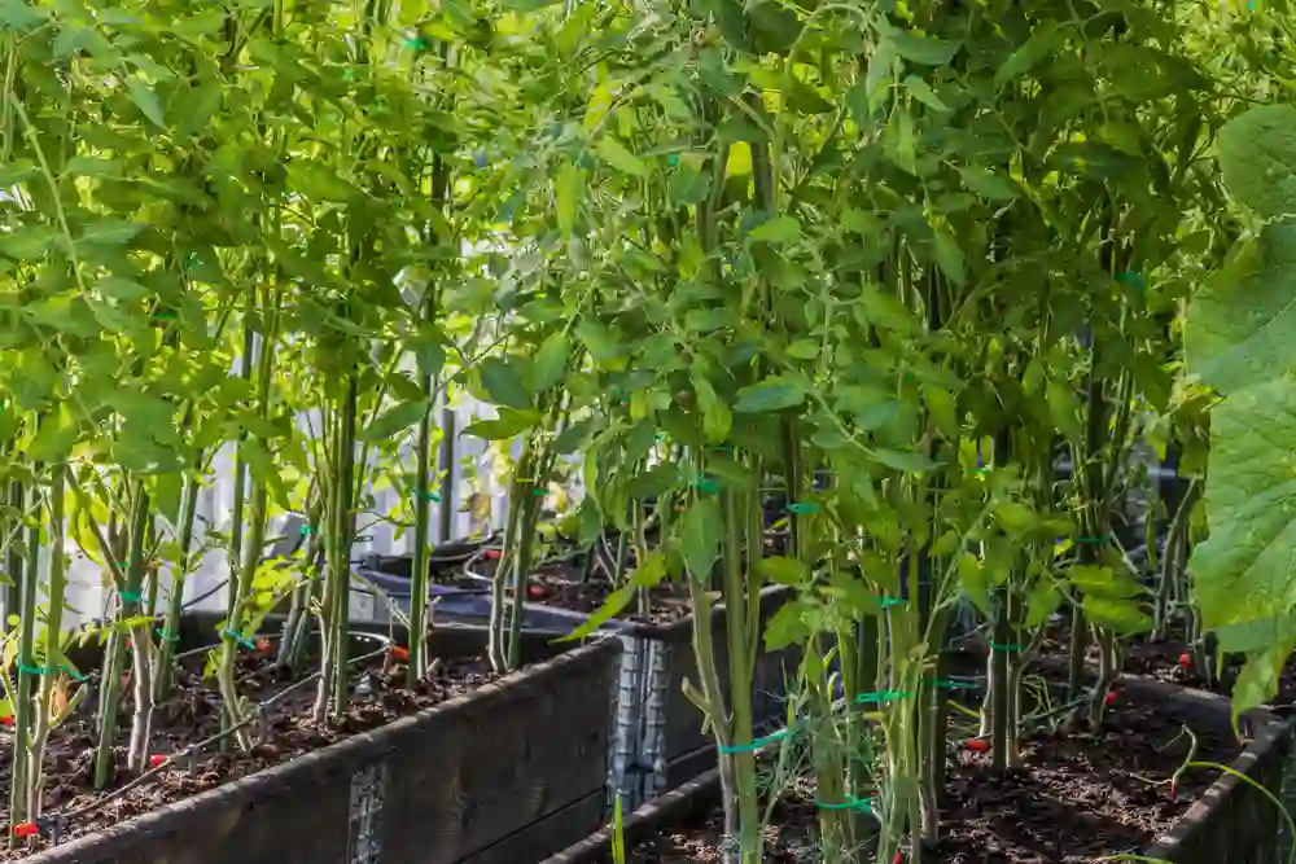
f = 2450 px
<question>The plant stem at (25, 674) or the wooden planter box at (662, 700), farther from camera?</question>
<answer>the wooden planter box</answer>
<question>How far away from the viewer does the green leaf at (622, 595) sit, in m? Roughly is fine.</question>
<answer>about 2.43 meters</answer>
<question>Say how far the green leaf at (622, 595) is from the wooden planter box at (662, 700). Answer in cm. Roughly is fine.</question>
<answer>about 121 centimeters</answer>
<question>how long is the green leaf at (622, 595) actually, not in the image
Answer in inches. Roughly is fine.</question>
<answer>about 5 inches</answer>
